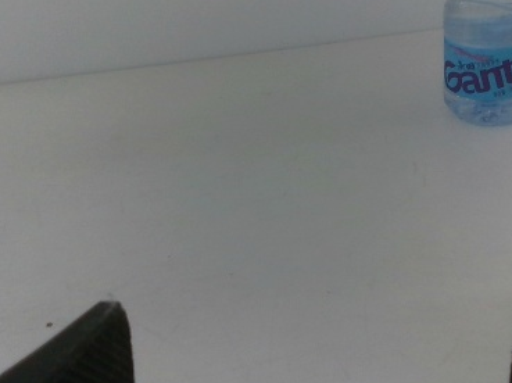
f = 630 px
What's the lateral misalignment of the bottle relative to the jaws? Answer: 5.0 inches right
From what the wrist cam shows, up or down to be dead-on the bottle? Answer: up
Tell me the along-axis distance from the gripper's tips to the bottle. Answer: about 12.7 inches
